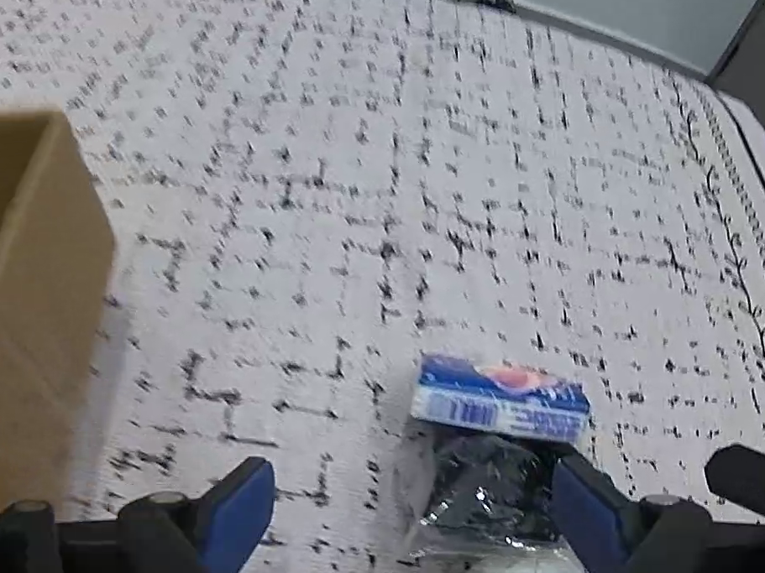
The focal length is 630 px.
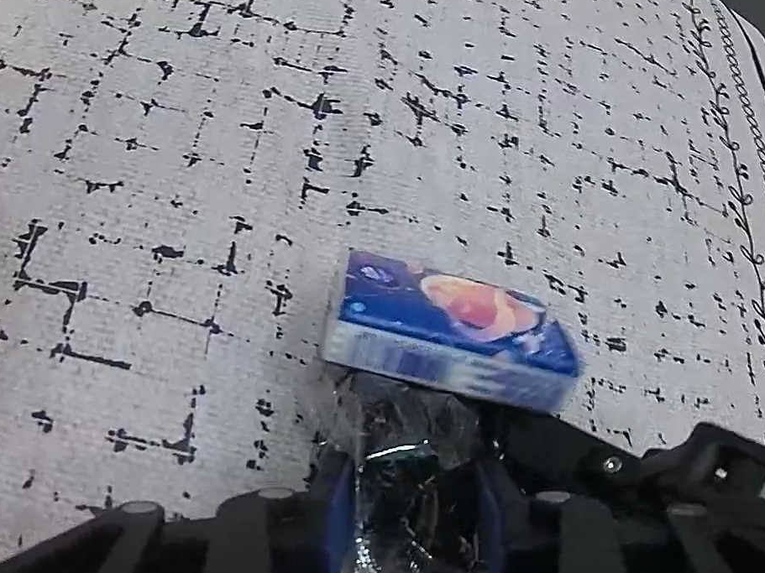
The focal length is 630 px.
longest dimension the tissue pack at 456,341 70 millimeters, roughly.
